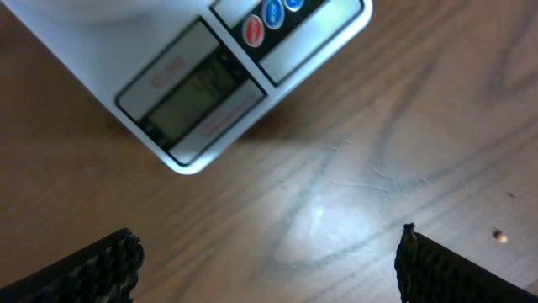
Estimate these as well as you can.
I need to know whether the display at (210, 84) is less than 0.2 m from the hand's fingertips.
A: No B: Yes
Answer: B
How much must you move, and which ways, to put your fingers on the scale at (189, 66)?
A: right: 0.044 m; down: 0.048 m; forward: 0.084 m B: left: 0.044 m; up: 0.048 m; forward: 0.084 m C: left: 0.044 m; down: 0.048 m; forward: 0.084 m D: right: 0.044 m; up: 0.048 m; forward: 0.084 m
Answer: B
